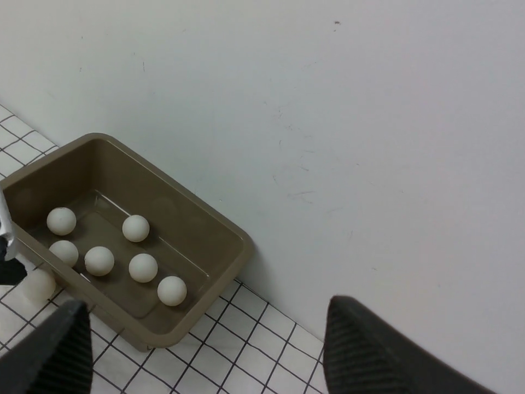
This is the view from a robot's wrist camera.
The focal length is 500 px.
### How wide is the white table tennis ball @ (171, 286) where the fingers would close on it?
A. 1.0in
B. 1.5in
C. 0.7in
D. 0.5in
B.

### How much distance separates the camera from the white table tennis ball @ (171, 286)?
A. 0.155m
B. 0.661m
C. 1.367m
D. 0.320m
B.

